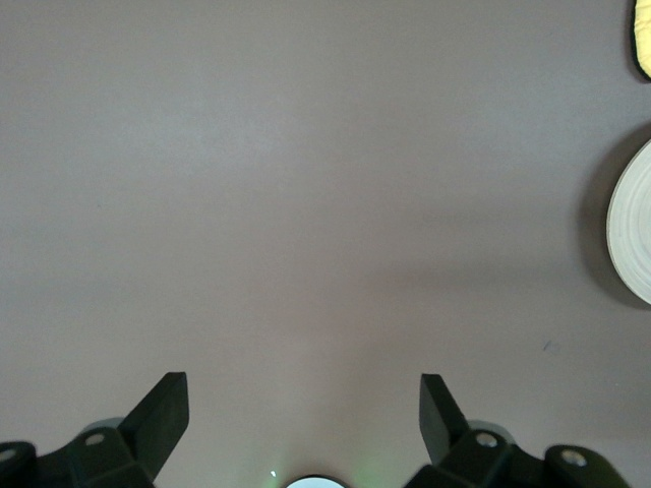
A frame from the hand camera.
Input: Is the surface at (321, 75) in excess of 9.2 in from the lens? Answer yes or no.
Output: Yes
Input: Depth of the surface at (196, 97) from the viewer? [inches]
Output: 22.8 in
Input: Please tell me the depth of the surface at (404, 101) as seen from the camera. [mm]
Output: 570 mm
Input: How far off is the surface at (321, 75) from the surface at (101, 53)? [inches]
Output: 12.8 in
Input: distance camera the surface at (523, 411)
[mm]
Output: 664 mm
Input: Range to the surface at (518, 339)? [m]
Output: 0.639 m
